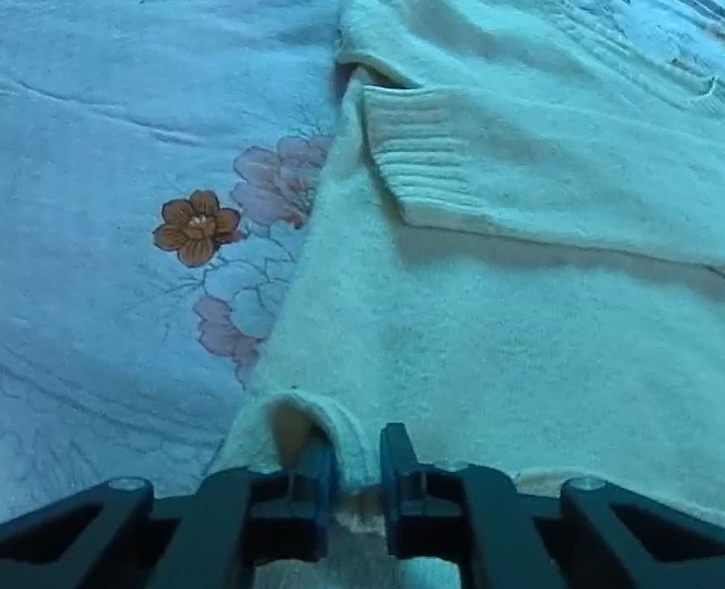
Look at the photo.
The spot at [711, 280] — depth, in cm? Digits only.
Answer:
27.6
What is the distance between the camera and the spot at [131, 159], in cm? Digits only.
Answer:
22.5
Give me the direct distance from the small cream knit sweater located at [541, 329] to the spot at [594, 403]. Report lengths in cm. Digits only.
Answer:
3.4
